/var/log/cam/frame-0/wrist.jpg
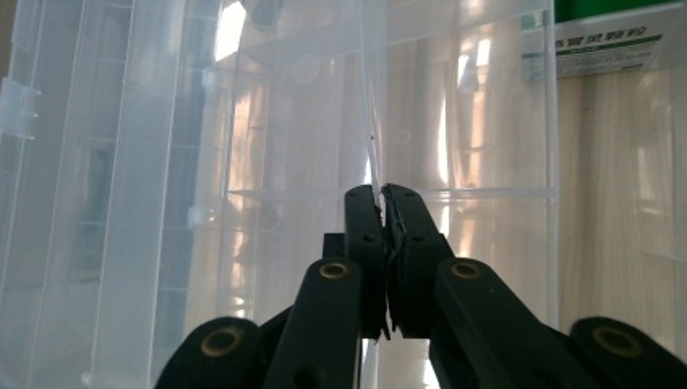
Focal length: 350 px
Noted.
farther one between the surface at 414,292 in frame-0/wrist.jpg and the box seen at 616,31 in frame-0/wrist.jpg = the box seen at 616,31 in frame-0/wrist.jpg
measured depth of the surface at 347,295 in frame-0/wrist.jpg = 6.6 cm
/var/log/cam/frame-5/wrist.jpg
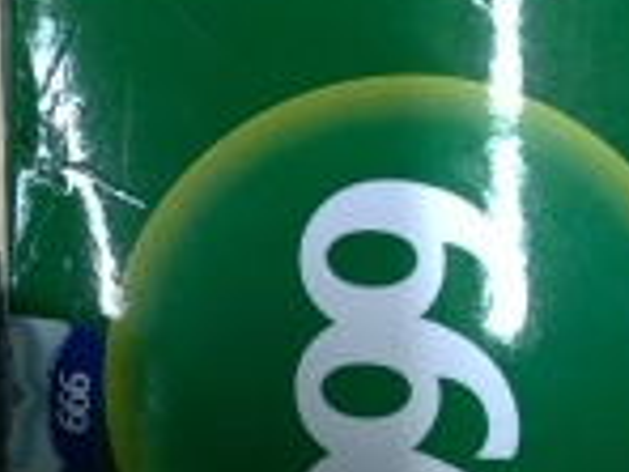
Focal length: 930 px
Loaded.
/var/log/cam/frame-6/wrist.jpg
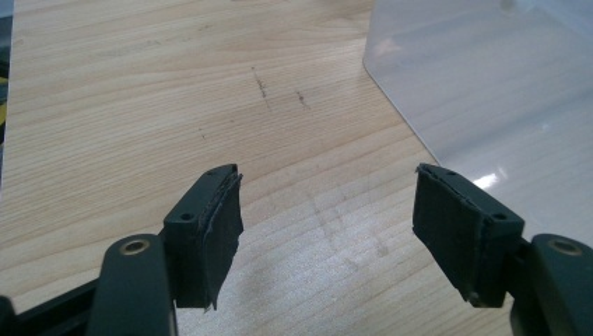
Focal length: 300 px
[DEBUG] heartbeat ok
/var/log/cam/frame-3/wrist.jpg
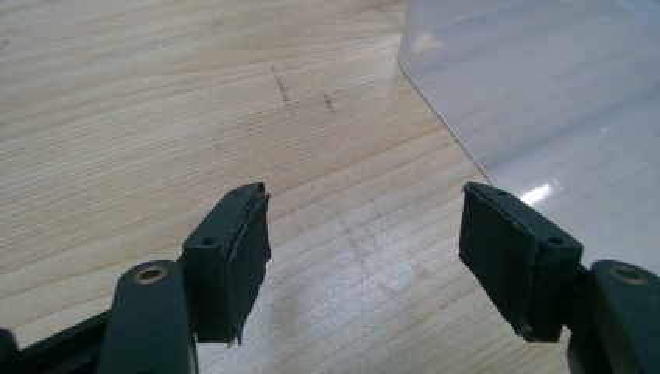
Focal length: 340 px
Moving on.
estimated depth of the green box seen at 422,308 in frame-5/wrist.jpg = 8.0 cm
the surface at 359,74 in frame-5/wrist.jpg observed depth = 7.9 cm
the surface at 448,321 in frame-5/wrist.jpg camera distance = 8.0 cm
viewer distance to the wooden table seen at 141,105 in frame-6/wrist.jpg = 18.8 cm
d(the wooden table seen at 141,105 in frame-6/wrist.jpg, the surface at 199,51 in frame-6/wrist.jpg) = 5.7 cm
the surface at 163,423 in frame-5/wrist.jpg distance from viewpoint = 8.2 cm
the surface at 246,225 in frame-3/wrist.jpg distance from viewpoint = 8.2 cm
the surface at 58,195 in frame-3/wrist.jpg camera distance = 15.9 cm
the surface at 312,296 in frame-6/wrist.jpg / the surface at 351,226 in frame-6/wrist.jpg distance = 3.8 cm
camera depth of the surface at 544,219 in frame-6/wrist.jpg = 15.0 cm
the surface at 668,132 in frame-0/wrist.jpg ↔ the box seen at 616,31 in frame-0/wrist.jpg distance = 8.5 cm
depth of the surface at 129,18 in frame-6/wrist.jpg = 23.2 cm
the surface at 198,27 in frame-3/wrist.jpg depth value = 21.9 cm
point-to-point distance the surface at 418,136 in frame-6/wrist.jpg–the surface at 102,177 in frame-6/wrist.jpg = 17.7 cm
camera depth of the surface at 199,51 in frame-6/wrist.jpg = 21.3 cm
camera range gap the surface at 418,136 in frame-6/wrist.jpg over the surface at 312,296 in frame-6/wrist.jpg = 4.3 cm
